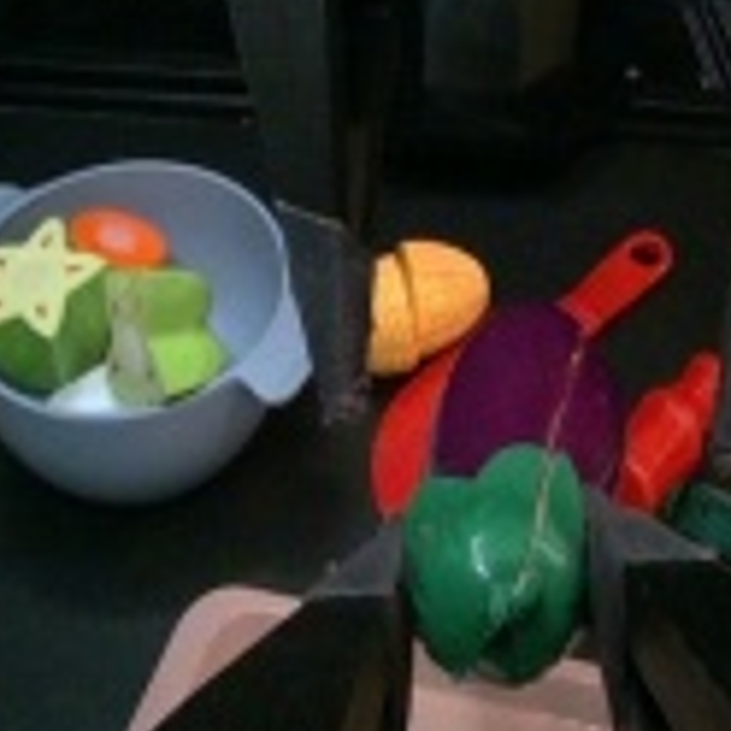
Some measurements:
(1) What distance is the surface at <616, 114> from the camera at? A rough figure will do. Answer in a sentence.
Solution: Relative to the camera, the surface at <616, 114> sits at a depth of 47cm.
(2) What's the depth of the surface at <179, 368> in this frame? A rough figure will do. Answer in a sentence.
Solution: The distance from the camera to the surface at <179, 368> is 31cm.
(3) I want the one farther from the camera, the surface at <156, 374> or the surface at <462, 97>. Answer in a sentence.
Solution: Between the surface at <156, 374> and the surface at <462, 97>, the more distant from the lens is the surface at <462, 97>.
(4) From the viewpoint of this shot, is the surface at <20, 692> under 72cm away? Write 1 for yes and 0 for no.
Solution: 1
(5) What distance is the surface at <79, 610> from the camera at? A rough figure will do. Answer in a sentence.
Solution: The z-distance from the camera to the surface at <79, 610> is 31cm.
